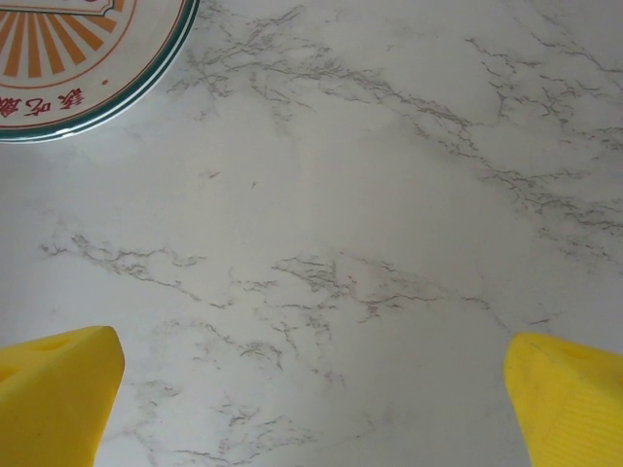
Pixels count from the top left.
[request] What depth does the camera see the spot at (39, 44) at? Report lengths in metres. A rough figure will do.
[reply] Around 0.22 m.
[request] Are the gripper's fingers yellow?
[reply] Yes, both gripper fingers are yellow.
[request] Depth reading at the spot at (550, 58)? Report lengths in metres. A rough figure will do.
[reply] Depth: 0.24 m.
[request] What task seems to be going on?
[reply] No clear task is visible; the open gripper is just above a mostly empty tabletop.
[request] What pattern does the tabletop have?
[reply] Grey marble-like veins
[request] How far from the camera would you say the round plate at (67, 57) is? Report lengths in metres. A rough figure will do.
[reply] 0.22 m from the camera.
